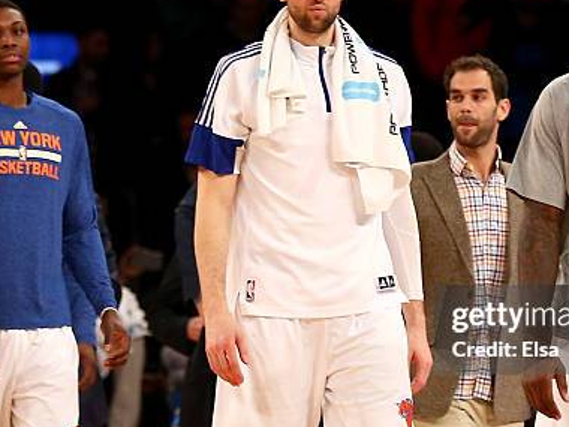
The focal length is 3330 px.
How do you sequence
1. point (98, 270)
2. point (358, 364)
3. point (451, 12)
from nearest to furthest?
point (358, 364), point (98, 270), point (451, 12)

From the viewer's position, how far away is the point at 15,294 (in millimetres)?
10652

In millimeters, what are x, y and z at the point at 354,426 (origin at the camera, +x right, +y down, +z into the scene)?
(196, 598, 9355)

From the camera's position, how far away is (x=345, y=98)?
384 inches

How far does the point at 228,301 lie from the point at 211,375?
138 inches

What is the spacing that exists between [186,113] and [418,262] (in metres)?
9.40

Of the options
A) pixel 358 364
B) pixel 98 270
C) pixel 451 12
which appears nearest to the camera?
pixel 358 364

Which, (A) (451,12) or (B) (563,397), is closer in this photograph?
(B) (563,397)

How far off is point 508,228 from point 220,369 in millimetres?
2957

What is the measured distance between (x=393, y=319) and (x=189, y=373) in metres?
3.82

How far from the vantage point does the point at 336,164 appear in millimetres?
9640

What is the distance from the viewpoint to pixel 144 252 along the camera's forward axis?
1805cm

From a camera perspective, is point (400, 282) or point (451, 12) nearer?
point (400, 282)

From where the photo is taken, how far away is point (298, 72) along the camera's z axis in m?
9.71

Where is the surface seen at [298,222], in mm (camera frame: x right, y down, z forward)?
(41, 26, 9587)

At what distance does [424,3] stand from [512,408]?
727cm

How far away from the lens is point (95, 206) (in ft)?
37.6

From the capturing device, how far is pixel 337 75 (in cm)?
980

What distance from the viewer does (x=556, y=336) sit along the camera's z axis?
9984 millimetres

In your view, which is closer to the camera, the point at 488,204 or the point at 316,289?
the point at 316,289

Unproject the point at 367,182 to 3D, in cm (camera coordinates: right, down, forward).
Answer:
(24, -9, 961)

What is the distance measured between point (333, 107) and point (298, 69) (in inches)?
5.9

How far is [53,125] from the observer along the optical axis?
10.9 m
